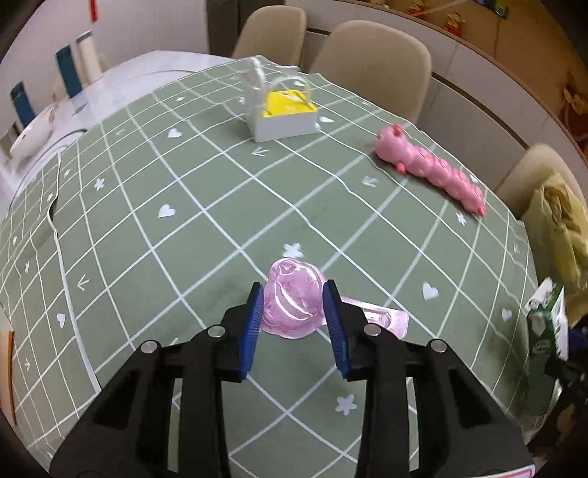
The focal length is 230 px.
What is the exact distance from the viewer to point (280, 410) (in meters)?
0.100

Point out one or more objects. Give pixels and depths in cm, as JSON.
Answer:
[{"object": "pink caterpillar toy", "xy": [429, 164], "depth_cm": 18.5}, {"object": "pink translucent wrapper", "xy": [294, 302], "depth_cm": 12.7}, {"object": "white-and-yellow box", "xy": [284, 117], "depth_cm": 19.3}]

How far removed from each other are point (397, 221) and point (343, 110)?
0.573 ft

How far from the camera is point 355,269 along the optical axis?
0.148 meters

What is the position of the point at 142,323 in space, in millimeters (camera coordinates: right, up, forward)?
(-98, -58, 116)

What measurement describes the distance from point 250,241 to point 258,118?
0.115 metres

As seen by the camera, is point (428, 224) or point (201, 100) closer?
point (428, 224)

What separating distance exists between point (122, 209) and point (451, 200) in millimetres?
321

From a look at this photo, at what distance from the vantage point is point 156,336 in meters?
0.113

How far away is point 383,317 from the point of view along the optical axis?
124mm

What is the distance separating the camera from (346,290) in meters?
0.140

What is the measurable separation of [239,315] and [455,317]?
6.21 inches

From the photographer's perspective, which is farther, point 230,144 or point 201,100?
point 201,100

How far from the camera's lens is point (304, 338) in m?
0.123

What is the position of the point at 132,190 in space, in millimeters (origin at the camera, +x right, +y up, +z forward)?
(-148, 41, 168)

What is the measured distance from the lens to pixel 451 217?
0.182m

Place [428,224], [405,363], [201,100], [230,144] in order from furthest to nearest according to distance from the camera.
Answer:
[201,100]
[230,144]
[428,224]
[405,363]

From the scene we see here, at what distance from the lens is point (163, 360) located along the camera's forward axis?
0.209 ft
